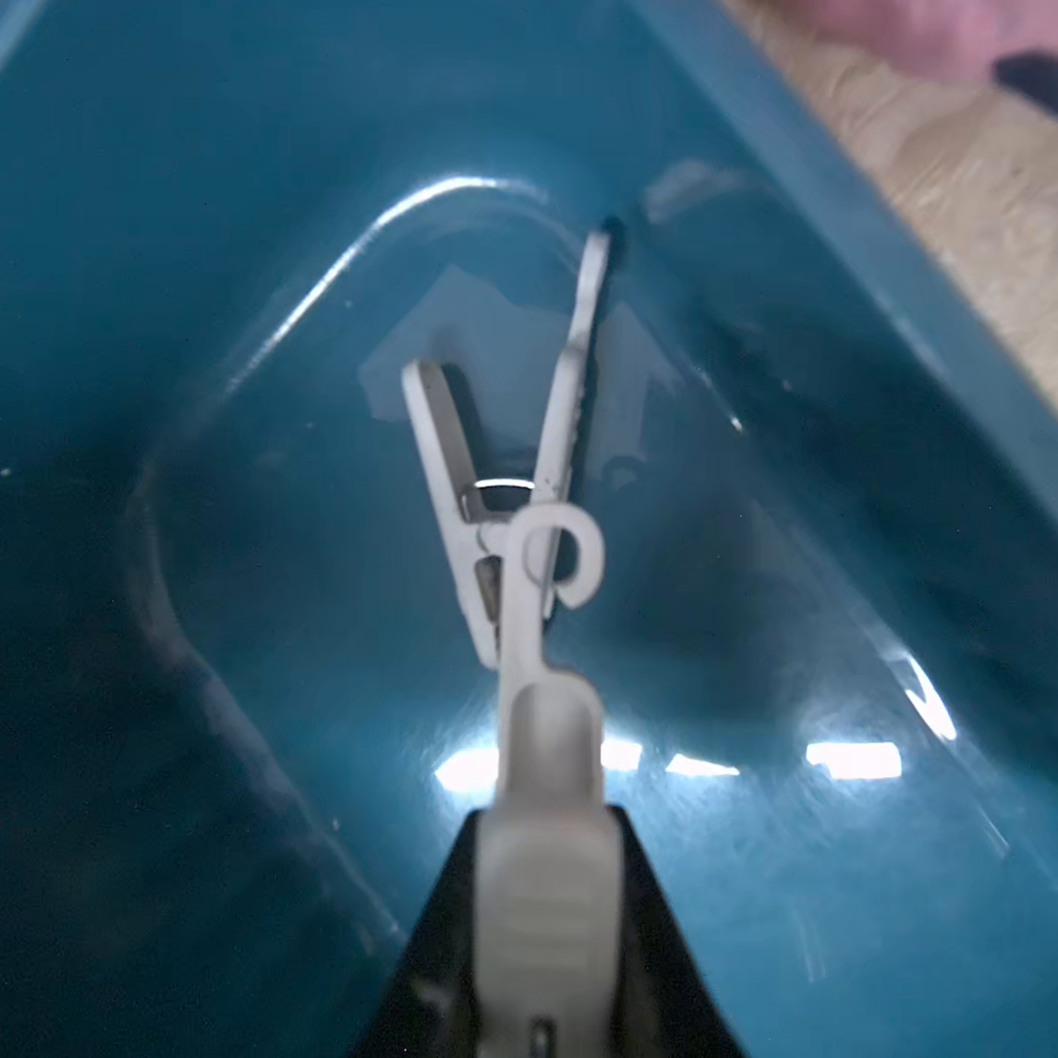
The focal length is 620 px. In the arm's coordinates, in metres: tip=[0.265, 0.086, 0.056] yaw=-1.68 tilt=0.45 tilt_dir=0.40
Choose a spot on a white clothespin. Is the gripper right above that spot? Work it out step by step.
White clothespin: at (545, 718)
Where the gripper would land: (550, 854)
Error right in the image ≈ 0.001 m
Error up in the image ≈ 0.024 m
Image right, in the arm's axes = (cos(yaw), sin(yaw)) = (cos(-1.68), sin(-1.68)) = (-0.109, -0.994)
Image up, in the arm's axes = (-sin(yaw), cos(yaw)) = (0.994, -0.109)
Move = error right × image right + error up × image up = 0.001 × (-0.109, -0.994) + 0.024 × (0.994, -0.109) = (0.024, -0.004) m
New position = tip + move = (0.265, 0.086) + (0.024, -0.004) = (0.289, 0.082) m
Length of the move = √(0.024² + (-0.004)²) = 0.024 m
Lined up (within 0.02 m)? 0.024 ≥ 0.02, so no
